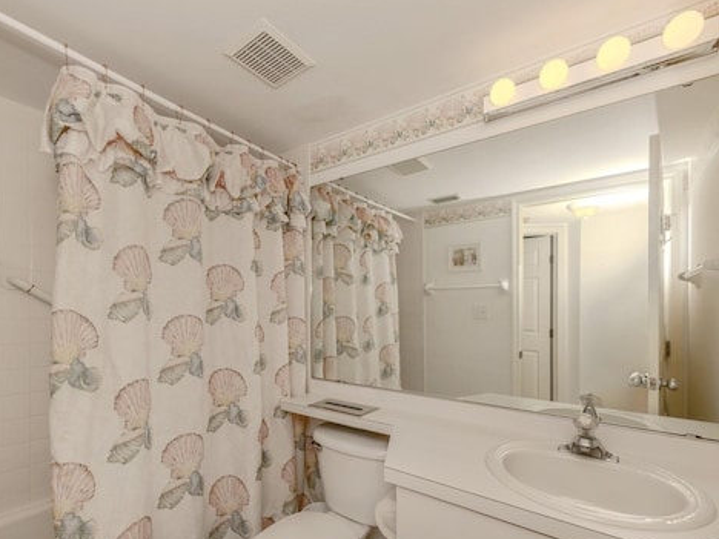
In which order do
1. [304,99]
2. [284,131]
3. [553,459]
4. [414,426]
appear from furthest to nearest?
[284,131], [304,99], [414,426], [553,459]

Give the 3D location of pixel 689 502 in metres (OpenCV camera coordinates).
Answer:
(0.74, 0.53, 0.73)

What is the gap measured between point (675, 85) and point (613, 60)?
0.20m

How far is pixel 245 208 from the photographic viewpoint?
5.38ft

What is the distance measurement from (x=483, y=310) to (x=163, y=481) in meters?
1.42

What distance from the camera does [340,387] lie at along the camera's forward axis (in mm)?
1763

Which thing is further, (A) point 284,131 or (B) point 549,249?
(A) point 284,131

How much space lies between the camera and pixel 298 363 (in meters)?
1.82

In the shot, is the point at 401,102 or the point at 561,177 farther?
the point at 401,102

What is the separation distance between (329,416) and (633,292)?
1.22m

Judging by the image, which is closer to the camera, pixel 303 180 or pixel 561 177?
pixel 561 177

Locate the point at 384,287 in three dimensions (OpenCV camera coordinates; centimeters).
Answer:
(13, 11, 179)

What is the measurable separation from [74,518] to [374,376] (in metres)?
1.19

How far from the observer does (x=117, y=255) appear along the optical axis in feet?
4.03

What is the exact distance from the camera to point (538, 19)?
1157mm

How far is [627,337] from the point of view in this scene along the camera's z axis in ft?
3.68

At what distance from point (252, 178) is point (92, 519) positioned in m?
1.40

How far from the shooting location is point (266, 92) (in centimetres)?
152

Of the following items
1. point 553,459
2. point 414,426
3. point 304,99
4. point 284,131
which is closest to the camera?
point 553,459

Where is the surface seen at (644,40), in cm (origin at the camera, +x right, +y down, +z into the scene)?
(86, -68, 112)

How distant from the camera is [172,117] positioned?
1.61 meters

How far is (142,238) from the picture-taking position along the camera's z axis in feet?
4.23

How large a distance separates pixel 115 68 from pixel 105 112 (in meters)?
0.32
